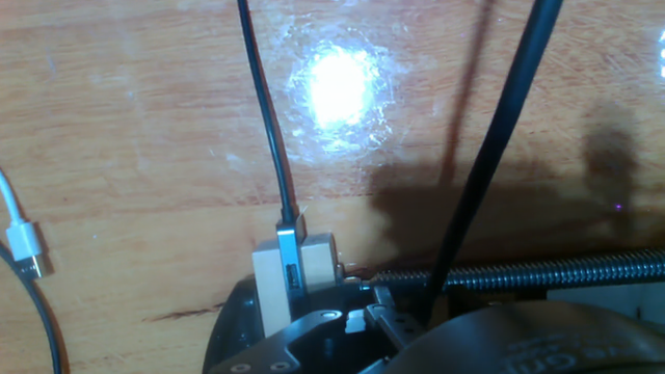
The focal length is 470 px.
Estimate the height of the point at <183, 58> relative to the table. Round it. It's 0 centimeters up.
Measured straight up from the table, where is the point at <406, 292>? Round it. Its height is 3 centimeters.
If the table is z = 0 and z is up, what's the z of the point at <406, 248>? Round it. It's 0 centimeters up.
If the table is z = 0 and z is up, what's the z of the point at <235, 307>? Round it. Its height is 2 centimeters.
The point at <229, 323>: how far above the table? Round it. It's 2 centimeters up.
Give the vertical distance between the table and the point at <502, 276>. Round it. It's 2 centimeters up.
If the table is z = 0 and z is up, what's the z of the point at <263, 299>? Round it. Its height is 3 centimeters.
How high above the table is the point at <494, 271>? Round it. Its height is 2 centimeters.
